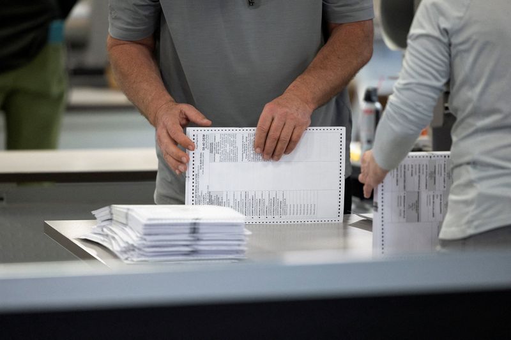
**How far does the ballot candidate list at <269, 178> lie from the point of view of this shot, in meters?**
The distance from the camera to the ballot candidate list at <269, 178> is 2.59m.

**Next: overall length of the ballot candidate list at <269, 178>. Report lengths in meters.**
The real-world length of the ballot candidate list at <269, 178> comes to approximately 0.31m.

